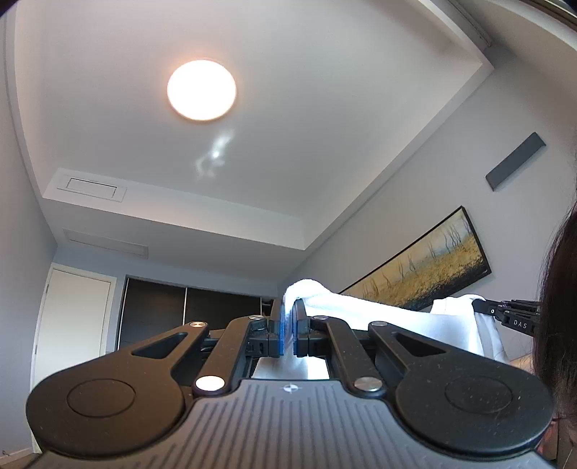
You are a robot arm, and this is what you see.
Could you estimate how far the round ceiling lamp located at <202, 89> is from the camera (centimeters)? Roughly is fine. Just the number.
143
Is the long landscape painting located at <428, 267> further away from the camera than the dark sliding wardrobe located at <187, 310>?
no
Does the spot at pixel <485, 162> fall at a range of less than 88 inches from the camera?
yes
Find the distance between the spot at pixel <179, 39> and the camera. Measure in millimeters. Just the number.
1143
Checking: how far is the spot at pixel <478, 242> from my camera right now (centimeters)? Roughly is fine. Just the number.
104
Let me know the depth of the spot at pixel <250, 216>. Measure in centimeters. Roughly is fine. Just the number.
233
